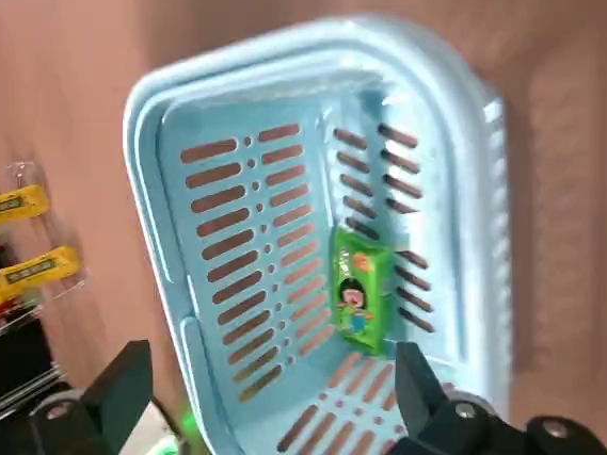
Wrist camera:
Q1. What's the distance between the gripper's fingertips and the green snack in mm? Return JSON.
A1. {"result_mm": 225}

Q2. What's the distance between the gripper's fingertips and the basket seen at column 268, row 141 in mm? Return JSON.
A2. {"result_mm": 224}

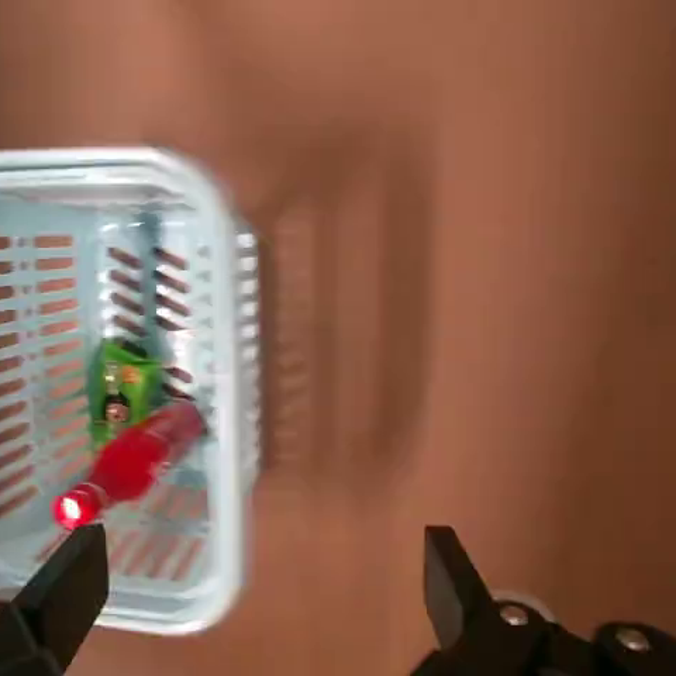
Q3. What's the distance between the gripper's fingertips and the green snack in mm? Return JSON.
A3. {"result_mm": 383}

Q4. What's the distance between the gripper's fingertips and the basket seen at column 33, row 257 in mm? Return JSON.
A4. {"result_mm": 382}

